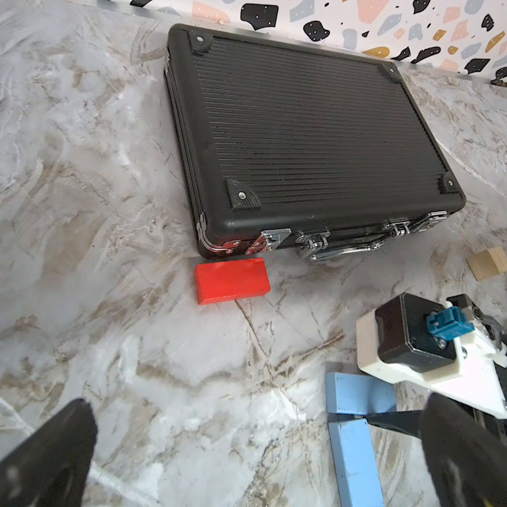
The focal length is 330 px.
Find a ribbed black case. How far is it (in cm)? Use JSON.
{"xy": [316, 169], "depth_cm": 29.4}
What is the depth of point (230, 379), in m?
0.254
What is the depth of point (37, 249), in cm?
24.2
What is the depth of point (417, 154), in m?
0.363
